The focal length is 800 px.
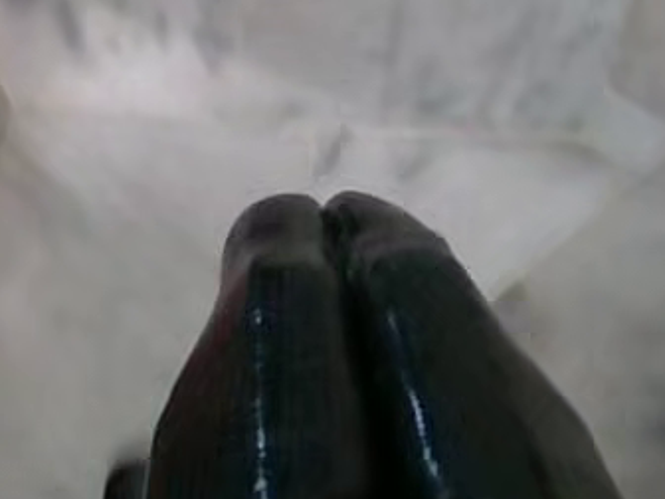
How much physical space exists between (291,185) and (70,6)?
30.9 cm

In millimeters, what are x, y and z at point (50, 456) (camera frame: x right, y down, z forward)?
(-251, 185, 707)

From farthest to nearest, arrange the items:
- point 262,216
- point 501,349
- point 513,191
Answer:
point 513,191 > point 262,216 > point 501,349

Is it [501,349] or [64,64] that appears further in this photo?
[64,64]

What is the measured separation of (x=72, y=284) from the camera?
71.8 centimetres

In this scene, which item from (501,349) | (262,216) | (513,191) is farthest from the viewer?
(513,191)

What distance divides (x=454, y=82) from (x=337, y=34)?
113mm

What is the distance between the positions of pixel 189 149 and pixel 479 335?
0.674 meters

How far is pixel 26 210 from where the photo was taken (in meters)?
0.741

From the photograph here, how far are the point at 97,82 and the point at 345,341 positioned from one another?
740 millimetres

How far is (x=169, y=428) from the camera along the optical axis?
0.064 meters

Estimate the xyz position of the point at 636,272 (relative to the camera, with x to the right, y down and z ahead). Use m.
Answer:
(0.227, 0.015, 0.653)

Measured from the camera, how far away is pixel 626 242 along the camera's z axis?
0.656m

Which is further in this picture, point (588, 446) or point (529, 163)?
point (529, 163)

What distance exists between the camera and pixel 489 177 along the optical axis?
0.677 meters

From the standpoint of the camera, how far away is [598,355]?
64.8cm

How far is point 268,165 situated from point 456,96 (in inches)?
6.72

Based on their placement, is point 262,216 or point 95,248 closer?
point 262,216

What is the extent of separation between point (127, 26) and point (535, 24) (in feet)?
1.237

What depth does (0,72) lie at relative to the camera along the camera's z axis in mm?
773

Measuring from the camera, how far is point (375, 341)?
6.6cm

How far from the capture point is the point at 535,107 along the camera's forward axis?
681 millimetres

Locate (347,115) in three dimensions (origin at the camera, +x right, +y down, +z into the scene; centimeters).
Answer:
(1.2, -11.7, 70.2)
